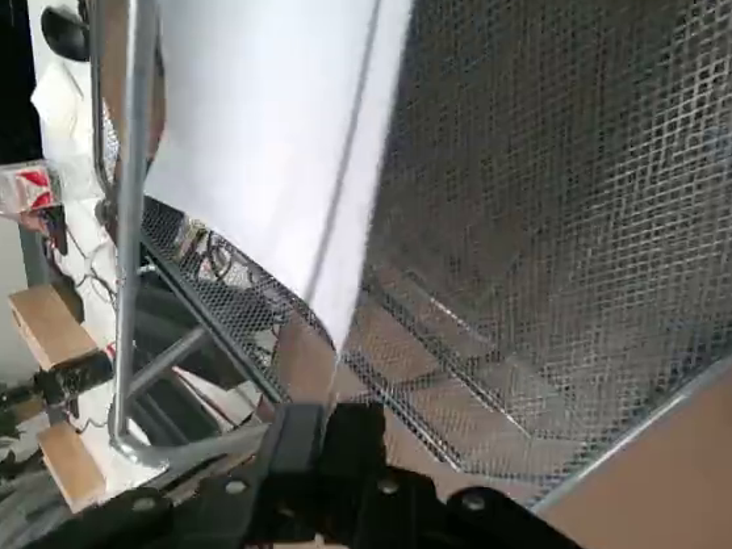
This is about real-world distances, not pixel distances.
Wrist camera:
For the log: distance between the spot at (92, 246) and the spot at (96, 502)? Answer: 42.4 inches
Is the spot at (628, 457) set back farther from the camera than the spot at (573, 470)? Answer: yes
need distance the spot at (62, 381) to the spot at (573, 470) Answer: 45.7 inches
